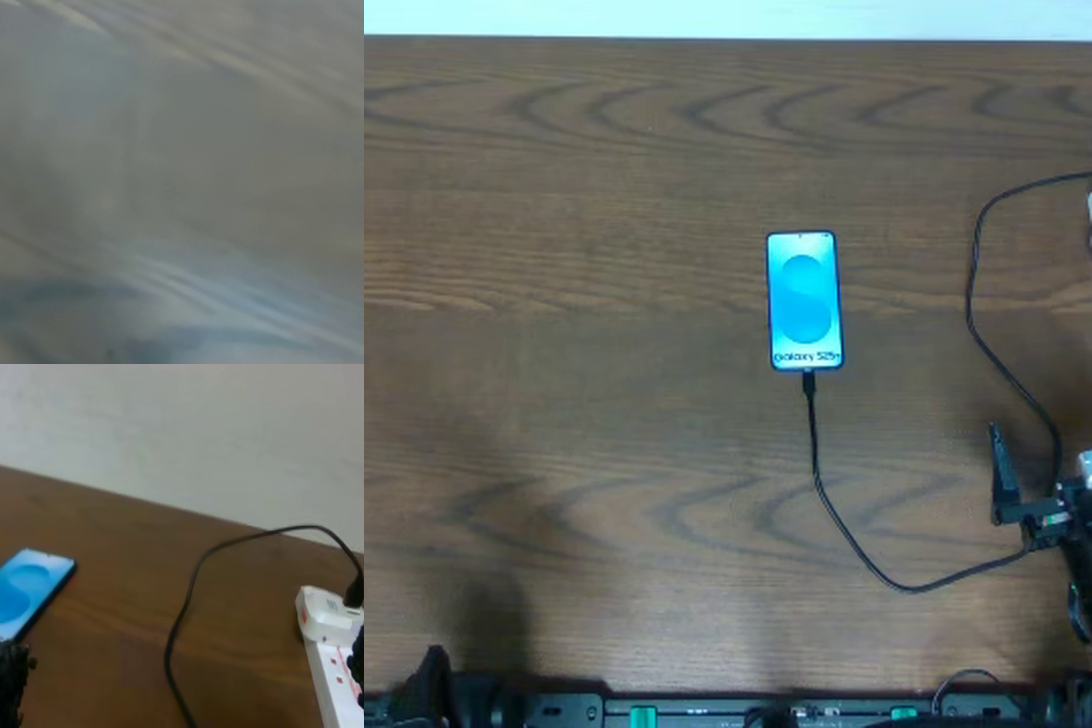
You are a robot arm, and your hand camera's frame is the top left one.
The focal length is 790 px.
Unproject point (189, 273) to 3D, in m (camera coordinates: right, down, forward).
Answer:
(0.003, 0.054, 0.456)

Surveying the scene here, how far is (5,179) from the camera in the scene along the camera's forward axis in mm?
458

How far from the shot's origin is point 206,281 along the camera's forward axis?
17.95 inches

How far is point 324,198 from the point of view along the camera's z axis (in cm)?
51.4

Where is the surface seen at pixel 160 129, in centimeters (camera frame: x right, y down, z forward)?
(-1.6, -3.3, 51.0)

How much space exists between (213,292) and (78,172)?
109 mm

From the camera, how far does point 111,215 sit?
0.464 metres

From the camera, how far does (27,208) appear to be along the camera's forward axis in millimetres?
451

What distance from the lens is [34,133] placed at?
0.481 m

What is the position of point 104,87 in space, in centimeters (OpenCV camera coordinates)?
(-5.2, -6.1, 51.5)

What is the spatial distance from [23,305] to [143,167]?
0.121 meters

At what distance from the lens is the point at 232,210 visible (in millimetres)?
489

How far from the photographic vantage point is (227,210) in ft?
1.599

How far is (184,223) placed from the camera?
475mm
